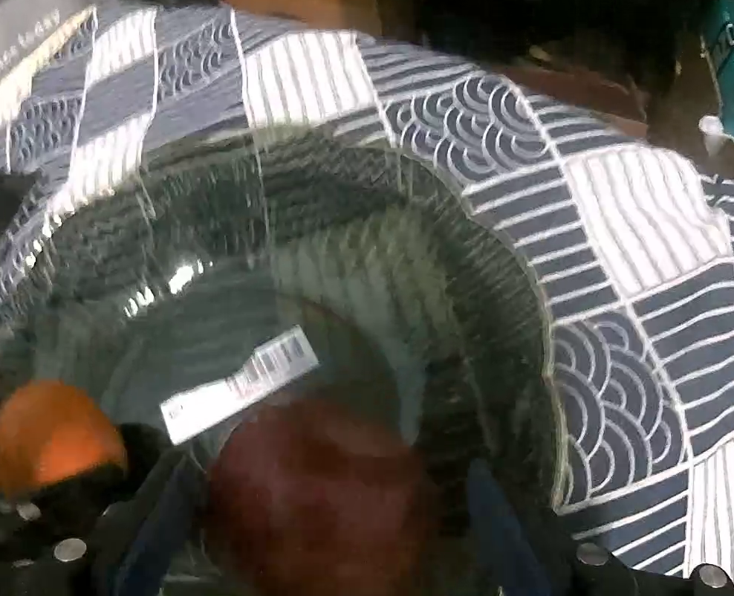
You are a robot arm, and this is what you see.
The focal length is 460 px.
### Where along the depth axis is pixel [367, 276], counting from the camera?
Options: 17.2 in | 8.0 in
8.0 in

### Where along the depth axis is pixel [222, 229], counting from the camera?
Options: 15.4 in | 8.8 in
8.8 in

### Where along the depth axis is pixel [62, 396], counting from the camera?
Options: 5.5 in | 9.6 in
5.5 in

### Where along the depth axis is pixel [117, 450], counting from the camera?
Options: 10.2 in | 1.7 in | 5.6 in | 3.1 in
5.6 in

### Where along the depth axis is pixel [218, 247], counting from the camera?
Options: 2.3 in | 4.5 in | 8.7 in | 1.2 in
8.7 in

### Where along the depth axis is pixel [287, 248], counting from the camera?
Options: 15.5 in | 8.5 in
8.5 in

